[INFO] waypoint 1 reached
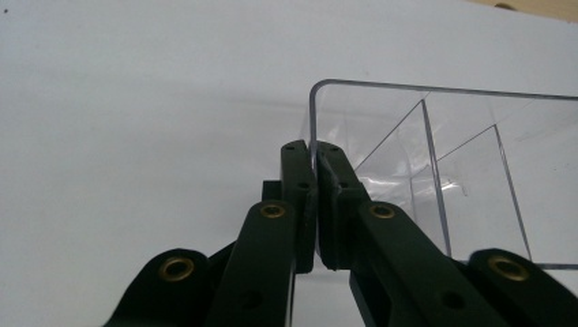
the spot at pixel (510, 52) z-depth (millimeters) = 312
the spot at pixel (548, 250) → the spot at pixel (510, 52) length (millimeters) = 202
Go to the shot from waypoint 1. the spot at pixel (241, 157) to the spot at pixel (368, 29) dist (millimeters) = 172
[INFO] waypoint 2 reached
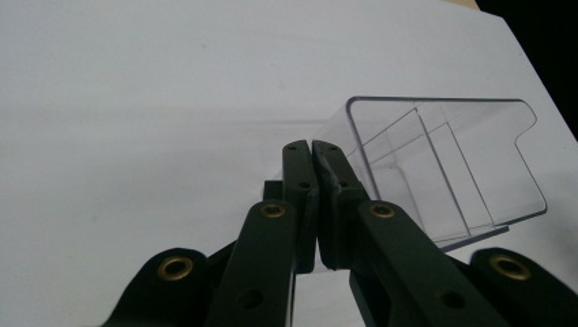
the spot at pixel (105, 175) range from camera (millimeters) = 163
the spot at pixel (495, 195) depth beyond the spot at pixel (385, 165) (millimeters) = 45
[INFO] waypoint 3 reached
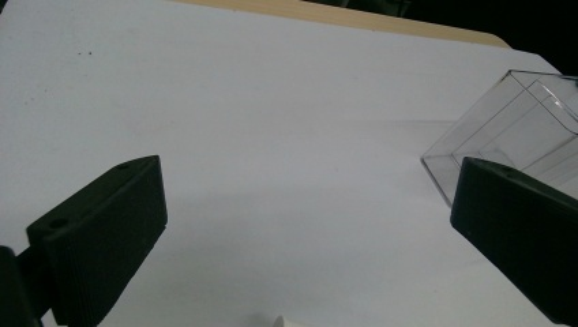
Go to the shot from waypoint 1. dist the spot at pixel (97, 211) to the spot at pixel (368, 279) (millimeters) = 163
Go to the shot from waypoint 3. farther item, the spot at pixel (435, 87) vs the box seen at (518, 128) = spot at pixel (435, 87)
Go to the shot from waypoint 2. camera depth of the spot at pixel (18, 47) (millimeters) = 171
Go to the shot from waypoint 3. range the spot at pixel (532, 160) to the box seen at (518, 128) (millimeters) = 23
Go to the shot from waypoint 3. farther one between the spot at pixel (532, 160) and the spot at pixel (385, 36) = spot at pixel (385, 36)
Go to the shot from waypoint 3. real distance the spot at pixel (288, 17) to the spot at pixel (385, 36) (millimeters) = 140
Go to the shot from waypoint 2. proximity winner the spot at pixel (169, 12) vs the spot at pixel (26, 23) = spot at pixel (26, 23)
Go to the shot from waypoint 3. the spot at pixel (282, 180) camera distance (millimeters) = 223
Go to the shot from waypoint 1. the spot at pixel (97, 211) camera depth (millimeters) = 170
